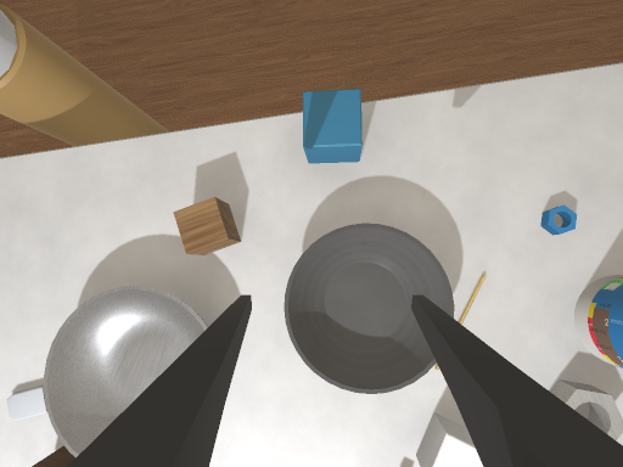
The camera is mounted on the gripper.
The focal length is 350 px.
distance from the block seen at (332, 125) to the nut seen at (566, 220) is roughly 19.1 cm
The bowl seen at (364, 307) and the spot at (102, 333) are 21.2 cm apart.
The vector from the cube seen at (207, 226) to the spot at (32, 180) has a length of 18.5 cm.
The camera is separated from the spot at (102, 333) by 28.3 cm.
